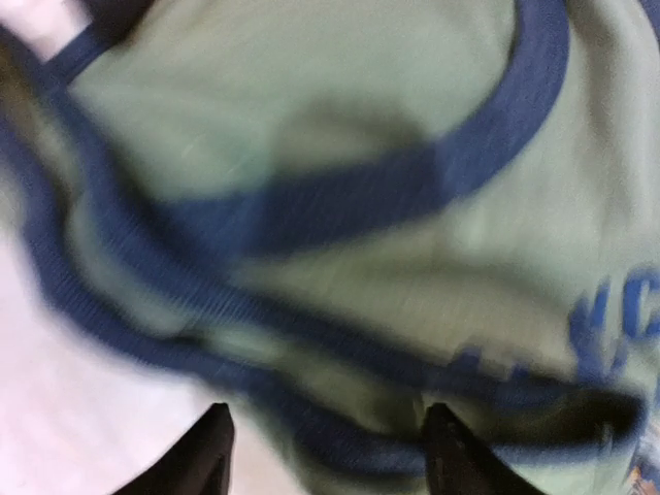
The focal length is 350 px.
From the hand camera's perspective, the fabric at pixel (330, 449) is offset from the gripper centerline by 3 centimetres down.
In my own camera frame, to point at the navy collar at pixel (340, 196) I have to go up.
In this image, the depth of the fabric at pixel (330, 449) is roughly 11 centimetres.
